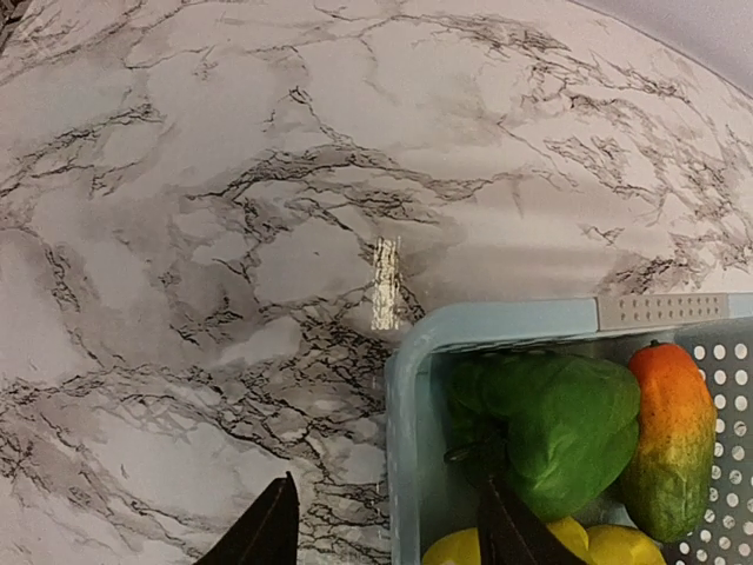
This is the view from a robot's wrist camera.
How far left or right, up or down, and forward or back must the fingertips move to reach the orange-green fruit at (665, 479)? Roughly is fine. Say it as you would aloud.
fourteen centimetres to the right, six centimetres down, three centimetres forward
What planar move lines the claw up with the yellow lemon-like fruit at (459, 547), no forward motion? Roughly is fine. Say it as you would aloud.
three centimetres to the right, six centimetres down
